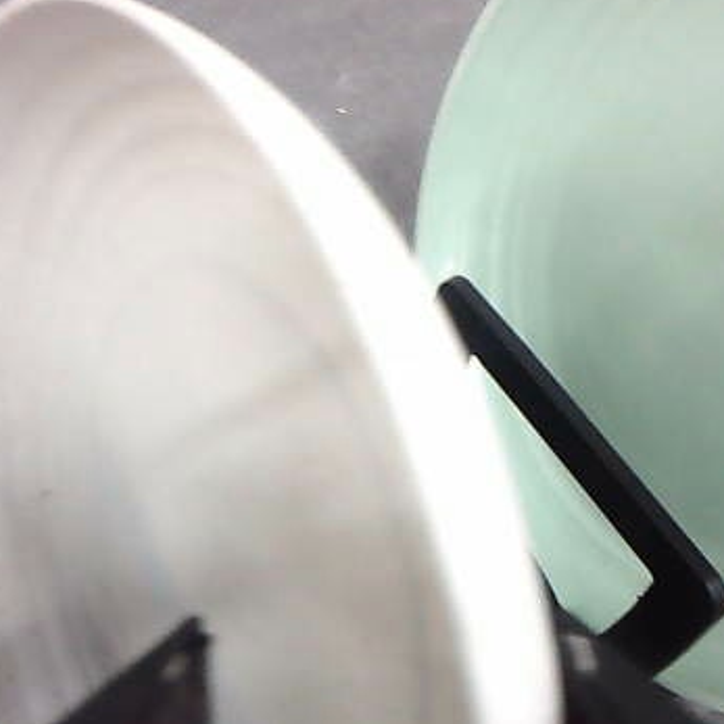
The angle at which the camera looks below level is 56 degrees.
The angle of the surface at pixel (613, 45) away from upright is 20 degrees.
